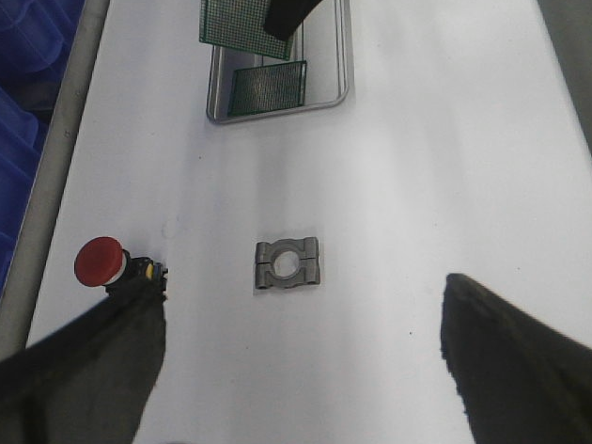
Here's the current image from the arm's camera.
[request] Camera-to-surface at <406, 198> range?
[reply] about 15.1 inches
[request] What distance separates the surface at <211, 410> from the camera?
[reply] about 14.1 inches
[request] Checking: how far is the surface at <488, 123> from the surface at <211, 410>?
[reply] about 12.7 inches
